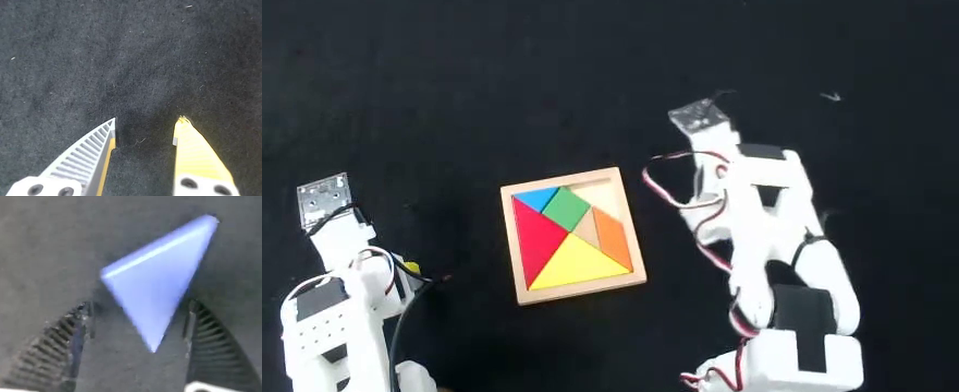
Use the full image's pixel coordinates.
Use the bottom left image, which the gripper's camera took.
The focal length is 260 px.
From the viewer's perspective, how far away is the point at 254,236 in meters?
0.11

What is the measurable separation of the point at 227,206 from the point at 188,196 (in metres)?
0.02

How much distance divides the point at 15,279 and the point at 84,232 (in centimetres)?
3.9

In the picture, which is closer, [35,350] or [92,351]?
[35,350]

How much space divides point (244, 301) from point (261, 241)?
2.9 cm

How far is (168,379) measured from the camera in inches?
5.94

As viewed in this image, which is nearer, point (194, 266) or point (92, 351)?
point (194, 266)

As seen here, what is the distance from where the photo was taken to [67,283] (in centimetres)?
11.8

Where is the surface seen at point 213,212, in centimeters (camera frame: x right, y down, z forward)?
(3.2, -3.2, 10.5)

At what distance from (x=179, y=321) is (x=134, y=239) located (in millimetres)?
47

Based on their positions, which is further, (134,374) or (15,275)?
(134,374)

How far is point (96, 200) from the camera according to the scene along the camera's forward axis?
3.94 inches

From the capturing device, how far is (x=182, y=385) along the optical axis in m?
0.15

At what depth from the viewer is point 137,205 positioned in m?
0.10

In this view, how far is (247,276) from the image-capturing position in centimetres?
12.0

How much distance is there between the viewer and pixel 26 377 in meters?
0.08

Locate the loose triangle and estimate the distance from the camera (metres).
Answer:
(161, 279), 0.110 metres

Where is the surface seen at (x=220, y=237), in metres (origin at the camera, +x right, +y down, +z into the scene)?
(0.037, -0.023, 0.110)
